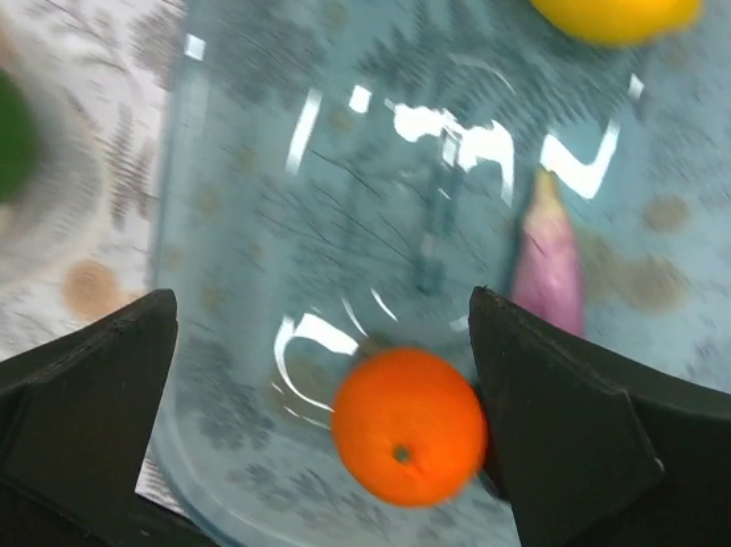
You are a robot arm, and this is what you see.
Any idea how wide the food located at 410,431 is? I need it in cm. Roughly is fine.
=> Close to 7 centimeters.
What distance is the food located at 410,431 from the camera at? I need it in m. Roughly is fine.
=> About 0.23 meters from the camera.
